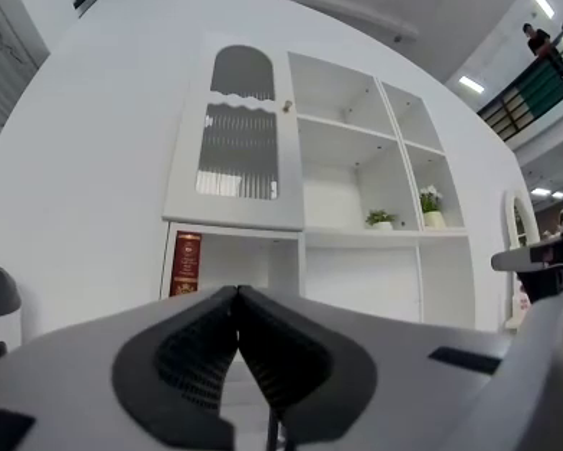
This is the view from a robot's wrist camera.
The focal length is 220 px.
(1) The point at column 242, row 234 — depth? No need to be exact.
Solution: About 44 centimeters
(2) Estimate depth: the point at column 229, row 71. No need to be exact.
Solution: About 50 centimeters
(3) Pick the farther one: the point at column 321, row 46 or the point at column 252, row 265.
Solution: The point at column 321, row 46
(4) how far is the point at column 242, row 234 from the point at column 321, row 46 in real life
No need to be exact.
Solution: About 141 centimeters
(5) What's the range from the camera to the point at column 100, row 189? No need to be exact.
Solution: About 61 centimeters
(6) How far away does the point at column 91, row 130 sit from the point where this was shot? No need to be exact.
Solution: About 63 centimeters
